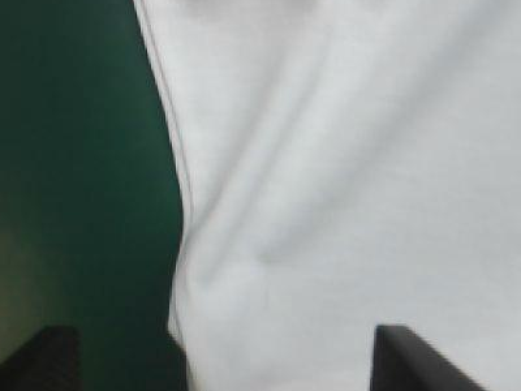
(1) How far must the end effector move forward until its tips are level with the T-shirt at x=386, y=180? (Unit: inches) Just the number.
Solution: 4.0
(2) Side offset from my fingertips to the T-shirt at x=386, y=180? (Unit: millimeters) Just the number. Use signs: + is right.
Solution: 54
